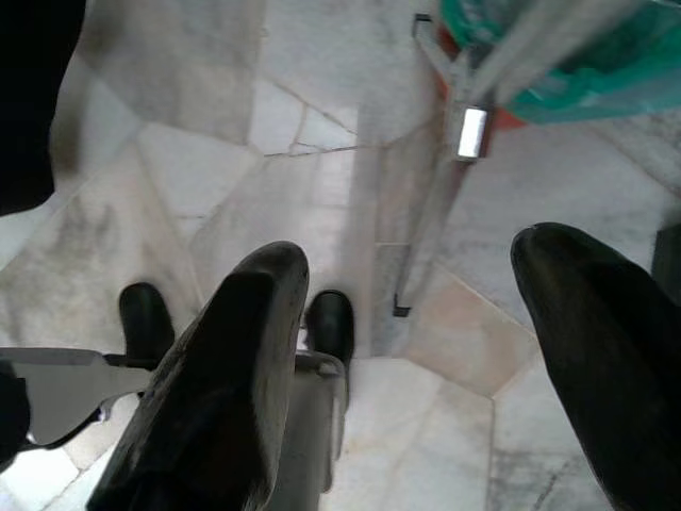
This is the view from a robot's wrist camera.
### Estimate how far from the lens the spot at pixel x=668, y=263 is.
Looks like 61.1cm.

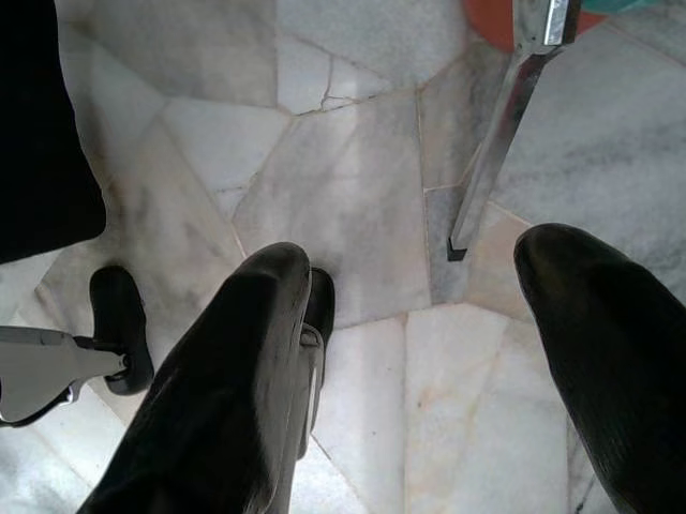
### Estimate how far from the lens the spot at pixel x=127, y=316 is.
Looks like 61.2cm.

